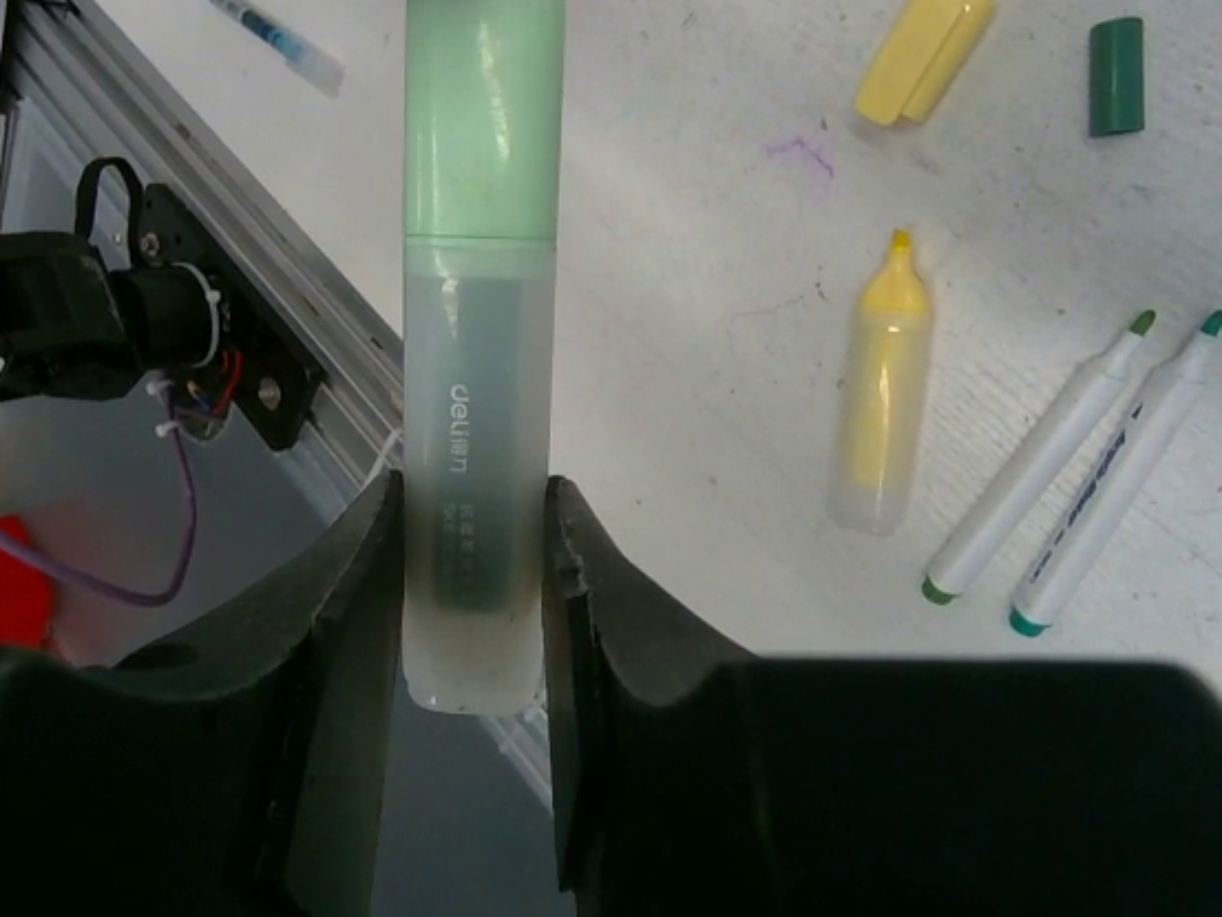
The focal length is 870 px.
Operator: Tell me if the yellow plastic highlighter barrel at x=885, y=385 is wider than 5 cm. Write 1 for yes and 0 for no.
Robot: 0
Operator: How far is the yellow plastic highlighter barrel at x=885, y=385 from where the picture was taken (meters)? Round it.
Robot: Looks like 0.29 m.
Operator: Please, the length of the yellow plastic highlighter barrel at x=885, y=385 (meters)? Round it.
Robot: My estimate is 0.11 m.
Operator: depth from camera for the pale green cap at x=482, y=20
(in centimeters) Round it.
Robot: The camera is 12 cm from the pale green cap at x=482, y=20.
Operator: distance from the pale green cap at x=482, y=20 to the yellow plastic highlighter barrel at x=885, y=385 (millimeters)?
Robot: 213 mm
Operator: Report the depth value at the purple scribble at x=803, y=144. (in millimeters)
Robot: Roughly 302 mm from the viewpoint.
